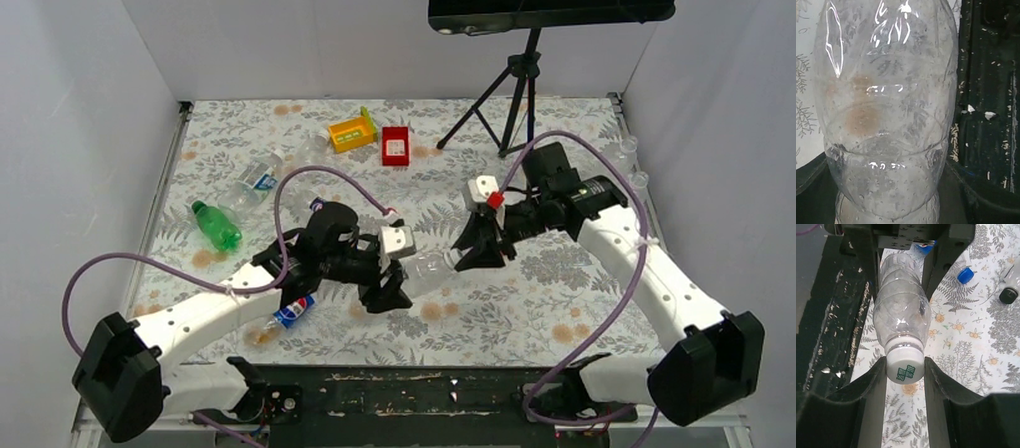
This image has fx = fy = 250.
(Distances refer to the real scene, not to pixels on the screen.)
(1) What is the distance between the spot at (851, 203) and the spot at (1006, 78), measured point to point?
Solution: About 30.9cm
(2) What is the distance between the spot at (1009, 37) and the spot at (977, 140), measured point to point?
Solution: About 15.8cm
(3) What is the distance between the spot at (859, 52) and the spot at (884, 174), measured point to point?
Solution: About 4.3cm
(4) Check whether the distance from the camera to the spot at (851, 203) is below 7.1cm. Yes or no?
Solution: No
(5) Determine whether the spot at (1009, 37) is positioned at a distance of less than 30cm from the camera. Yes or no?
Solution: No
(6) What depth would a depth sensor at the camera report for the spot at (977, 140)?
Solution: About 31.9cm
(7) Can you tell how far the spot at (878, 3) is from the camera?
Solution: About 8.0cm
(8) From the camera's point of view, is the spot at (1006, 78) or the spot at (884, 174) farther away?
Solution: The spot at (1006, 78)
